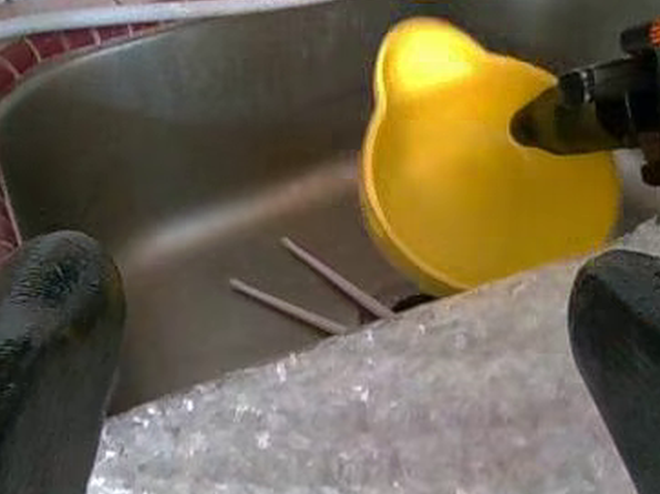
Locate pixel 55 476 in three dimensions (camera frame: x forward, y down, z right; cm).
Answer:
(7.6, 2.4, -2.9)

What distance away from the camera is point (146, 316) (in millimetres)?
432

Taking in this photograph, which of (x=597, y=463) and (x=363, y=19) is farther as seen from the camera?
(x=363, y=19)

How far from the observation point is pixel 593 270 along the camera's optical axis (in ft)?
0.328

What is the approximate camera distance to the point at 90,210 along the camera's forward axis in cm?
42.2

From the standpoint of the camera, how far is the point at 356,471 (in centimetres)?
14.7

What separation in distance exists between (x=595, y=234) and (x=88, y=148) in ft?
0.900

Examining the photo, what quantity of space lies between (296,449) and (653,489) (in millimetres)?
81

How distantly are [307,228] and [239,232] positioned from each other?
45 mm

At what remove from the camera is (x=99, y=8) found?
0.405 meters

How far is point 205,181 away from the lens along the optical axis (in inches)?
18.45

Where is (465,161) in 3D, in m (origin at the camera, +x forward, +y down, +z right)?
(0.327, -0.038, 0.060)

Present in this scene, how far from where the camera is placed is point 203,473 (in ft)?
0.489

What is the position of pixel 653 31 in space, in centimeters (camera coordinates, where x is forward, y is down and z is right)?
(25.5, -7.4, 11.1)

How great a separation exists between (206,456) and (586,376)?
0.083 metres

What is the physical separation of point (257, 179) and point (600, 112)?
263 millimetres

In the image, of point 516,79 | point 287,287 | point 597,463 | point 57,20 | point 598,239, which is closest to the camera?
point 597,463

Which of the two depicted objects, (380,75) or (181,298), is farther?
(181,298)

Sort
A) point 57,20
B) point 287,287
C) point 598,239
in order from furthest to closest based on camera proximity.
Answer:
point 287,287, point 57,20, point 598,239

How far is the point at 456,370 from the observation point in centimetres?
16.2

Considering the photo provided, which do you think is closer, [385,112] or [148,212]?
[385,112]

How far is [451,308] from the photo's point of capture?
0.573 feet

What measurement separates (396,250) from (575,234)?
7.3cm
